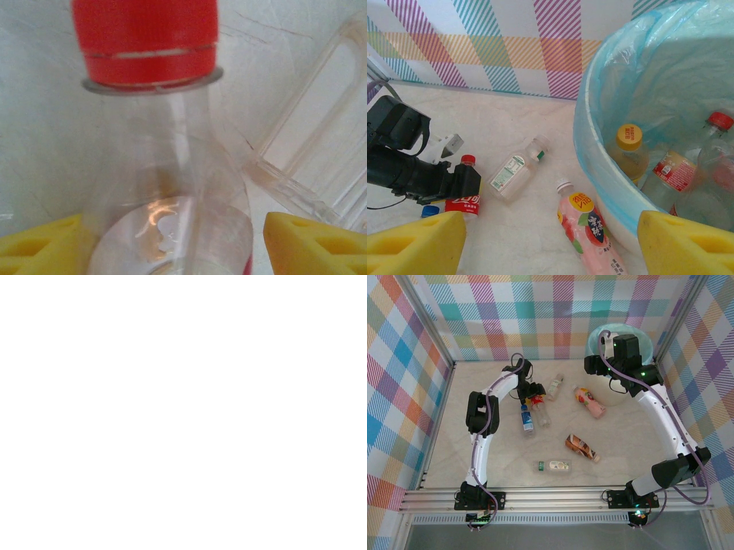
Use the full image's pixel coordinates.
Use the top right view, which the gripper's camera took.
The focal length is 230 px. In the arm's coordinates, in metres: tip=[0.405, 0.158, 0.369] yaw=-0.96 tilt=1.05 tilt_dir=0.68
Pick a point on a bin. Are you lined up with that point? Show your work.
Bin: at (588, 132)
Going straight down, the gripper lands at: (575, 272)
Gap right in the image ≈ 0.024 m
Gap up in the image ≈ 0.082 m
Image right, in the arm's axes = (cos(yaw), sin(yaw)) = (cos(-0.96), sin(-0.96)) = (0.574, -0.819)
Image up, in the arm's axes = (-sin(yaw), cos(yaw)) = (0.819, 0.574)
Move = gap right × image right + gap up × image up = 0.024 × (0.574, -0.819) + 0.082 × (0.819, 0.574) = (0.081, 0.027) m
Goal = tip + move = (0.405, 0.158) + (0.081, 0.027) = (0.486, 0.185) m
Distance to move = √(0.081² + 0.027²) = 0.085 m
Lined up (within 0.02 m)? 0.085 ≥ 0.02, so no
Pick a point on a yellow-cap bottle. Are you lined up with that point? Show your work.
Yellow-cap bottle: at (628, 151)
Going straight down, the gripper lands at: (575, 272)
Gap right in the image ≈ 0.079 m
Gap up in the image ≈ 0.118 m
Image right, in the arm's axes = (cos(yaw), sin(yaw)) = (cos(-0.96), sin(-0.96)) = (0.574, -0.819)
Image up, in the arm's axes = (-sin(yaw), cos(yaw)) = (0.819, 0.574)
Move = gap right × image right + gap up × image up = 0.079 × (0.574, -0.819) + 0.118 × (0.819, 0.574) = (0.142, 0.003) m
Goal = tip + move = (0.405, 0.158) + (0.142, 0.003) = (0.547, 0.161) m
Distance to move = √(0.142² + 0.003²) = 0.142 m
Lined up (within 0.02 m)? 0.142 ≥ 0.02, so no
